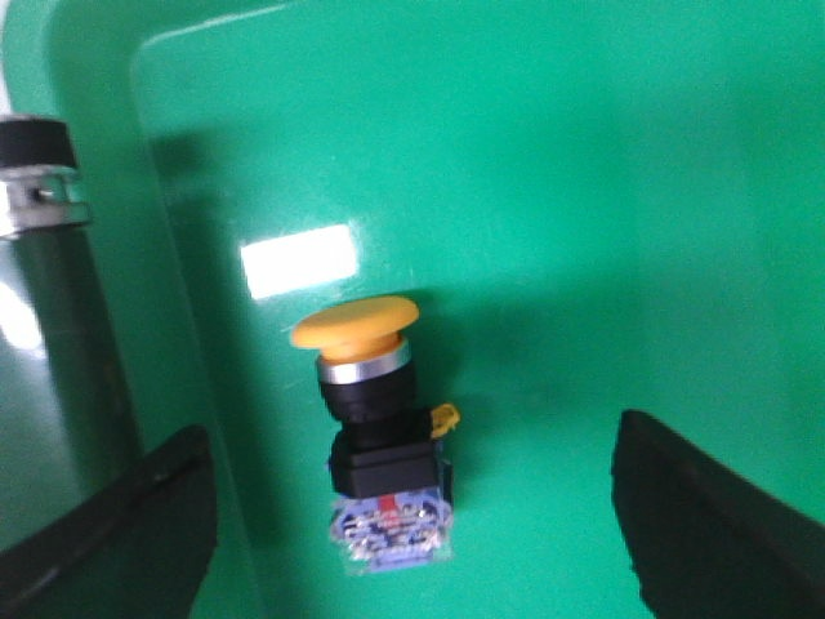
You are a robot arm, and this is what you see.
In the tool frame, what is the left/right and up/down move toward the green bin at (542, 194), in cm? The gripper should go 3.9 cm right and 3.0 cm up.
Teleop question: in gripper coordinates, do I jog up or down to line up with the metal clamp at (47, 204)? Go up.
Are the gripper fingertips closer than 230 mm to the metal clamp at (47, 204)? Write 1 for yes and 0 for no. 1
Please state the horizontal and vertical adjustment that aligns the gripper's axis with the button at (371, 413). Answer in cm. The sideways and vertical offset from the gripper's axis to the button at (371, 413) is 1.4 cm left and 2.4 cm down.
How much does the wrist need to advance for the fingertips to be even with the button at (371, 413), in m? That'd be 0.060 m.
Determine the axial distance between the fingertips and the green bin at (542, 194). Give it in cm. Roughly 10.4 cm ahead of the tips.
